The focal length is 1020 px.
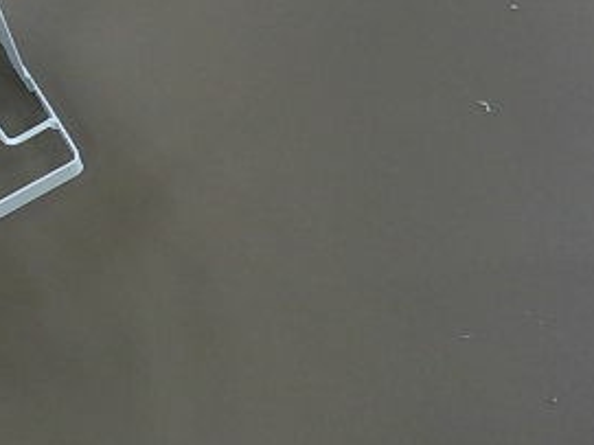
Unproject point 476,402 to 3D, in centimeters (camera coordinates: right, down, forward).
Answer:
(8.3, 8.4, 47.7)

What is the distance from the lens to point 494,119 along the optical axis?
0.53m

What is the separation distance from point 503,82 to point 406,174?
75 millimetres

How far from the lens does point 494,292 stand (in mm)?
498

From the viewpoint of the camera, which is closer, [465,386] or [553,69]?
[465,386]

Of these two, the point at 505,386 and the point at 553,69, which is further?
the point at 553,69

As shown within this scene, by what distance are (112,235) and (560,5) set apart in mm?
271

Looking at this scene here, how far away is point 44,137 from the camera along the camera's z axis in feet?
1.70

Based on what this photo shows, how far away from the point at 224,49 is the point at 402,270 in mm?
152

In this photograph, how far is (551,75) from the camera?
54.5 cm

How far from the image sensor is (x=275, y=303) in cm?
49.0

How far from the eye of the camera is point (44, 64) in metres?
0.53

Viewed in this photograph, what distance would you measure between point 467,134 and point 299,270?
11.5 cm

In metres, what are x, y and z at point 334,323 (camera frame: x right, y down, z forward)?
(0.018, 0.048, 0.488)

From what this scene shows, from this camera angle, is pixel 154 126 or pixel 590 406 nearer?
pixel 590 406

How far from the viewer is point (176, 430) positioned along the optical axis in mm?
465

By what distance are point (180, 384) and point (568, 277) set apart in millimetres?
195

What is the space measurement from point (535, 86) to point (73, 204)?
24.7 centimetres

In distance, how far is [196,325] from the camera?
484mm

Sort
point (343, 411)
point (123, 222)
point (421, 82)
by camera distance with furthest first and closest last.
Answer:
point (421, 82) → point (123, 222) → point (343, 411)

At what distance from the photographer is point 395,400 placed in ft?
1.56

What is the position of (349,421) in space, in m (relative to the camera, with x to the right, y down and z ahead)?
(0.024, 0.092, 0.470)

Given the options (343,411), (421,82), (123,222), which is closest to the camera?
(343,411)
